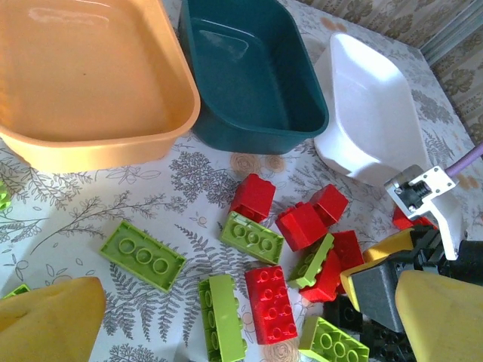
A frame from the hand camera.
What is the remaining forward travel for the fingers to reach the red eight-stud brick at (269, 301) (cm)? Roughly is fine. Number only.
12
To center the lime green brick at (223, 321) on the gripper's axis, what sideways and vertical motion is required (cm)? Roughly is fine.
left by 2, down by 12
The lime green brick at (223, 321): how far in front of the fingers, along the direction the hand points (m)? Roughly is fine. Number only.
0.09
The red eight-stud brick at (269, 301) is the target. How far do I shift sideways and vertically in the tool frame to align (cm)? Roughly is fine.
right by 2, down by 14
